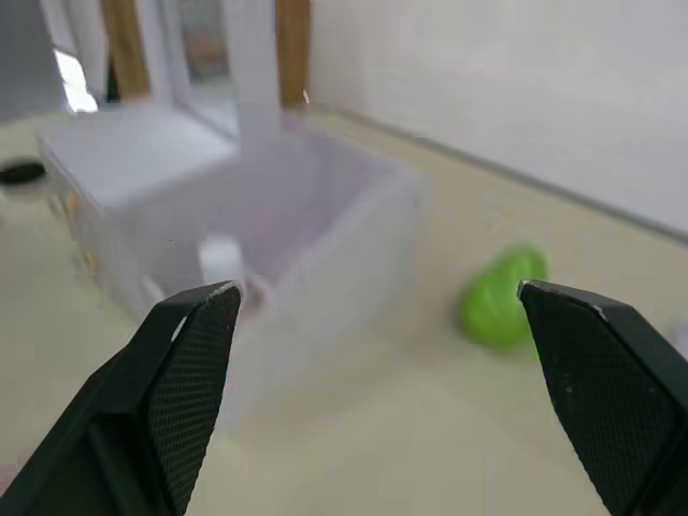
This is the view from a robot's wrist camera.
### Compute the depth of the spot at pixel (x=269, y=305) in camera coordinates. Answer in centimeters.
25.4 cm

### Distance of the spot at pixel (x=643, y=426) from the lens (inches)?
2.5 in

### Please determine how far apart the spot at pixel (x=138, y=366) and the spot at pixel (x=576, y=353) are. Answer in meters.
0.076 m

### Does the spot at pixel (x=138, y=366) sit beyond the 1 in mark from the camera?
yep

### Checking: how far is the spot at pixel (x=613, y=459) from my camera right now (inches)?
2.7 in

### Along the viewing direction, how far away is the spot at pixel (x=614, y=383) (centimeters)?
6.8 cm

